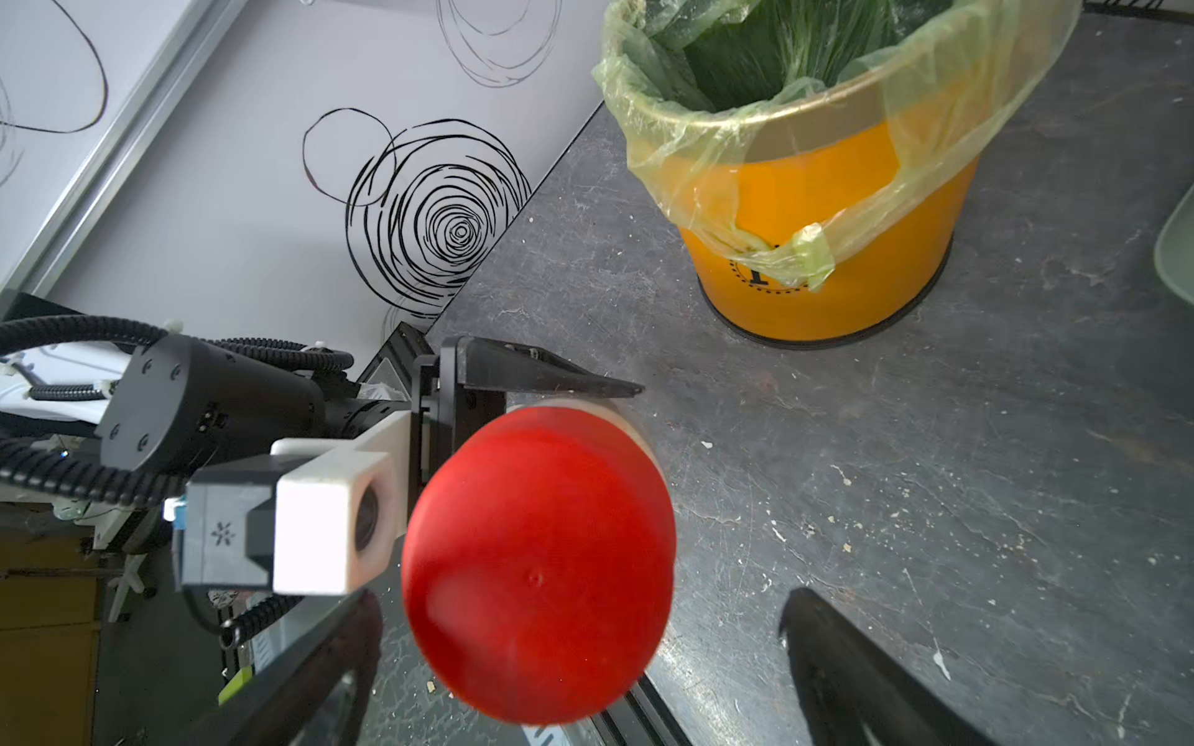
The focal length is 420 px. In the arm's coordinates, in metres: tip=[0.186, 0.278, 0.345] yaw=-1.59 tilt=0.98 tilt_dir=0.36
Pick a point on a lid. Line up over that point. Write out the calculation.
Lid: at (535, 581)
Where the gripper would land: (587, 608)
Offset right in the image ≈ -0.007 m
Offset up in the image ≈ 0.006 m
Image right, in the arm's axes = (cos(yaw), sin(yaw)) = (cos(-1.59), sin(-1.59)) = (-0.019, -1.000)
Image up, in the arm's axes = (-sin(yaw), cos(yaw)) = (1.000, -0.019)
Move = offset right * image right + offset up * image up = -0.007 * (-0.019, -1.000) + 0.006 * (1.000, -0.019) = (0.006, 0.007) m
Goal = tip + move = (0.186, 0.278) + (0.006, 0.007) = (0.192, 0.285) m
Length of the move = sqrt(0.006^2 + 0.007^2) = 0.009 m
Lined up before the move (within 0.02 m)? 0.009 < 0.02, so yes
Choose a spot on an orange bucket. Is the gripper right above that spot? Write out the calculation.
Orange bucket: at (821, 226)
Where the gripper would land: (587, 608)
Offset right in the image ≈ 0.079 m
Offset up in the image ≈ 0.178 m
Image right, in the arm's axes = (cos(yaw), sin(yaw)) = (cos(-1.59), sin(-1.59)) = (-0.019, -1.000)
Image up, in the arm's axes = (-sin(yaw), cos(yaw)) = (1.000, -0.019)
Move = offset right * image right + offset up * image up = 0.079 * (-0.019, -1.000) + 0.178 * (1.000, -0.019) = (0.176, -0.082) m
Goal = tip + move = (0.186, 0.278) + (0.176, -0.082) = (0.362, 0.196) m
Length of the move = sqrt(0.176^2 + (-0.082)^2) = 0.194 m
Lined up (within 0.02 m)? 0.194 >= 0.02, so no
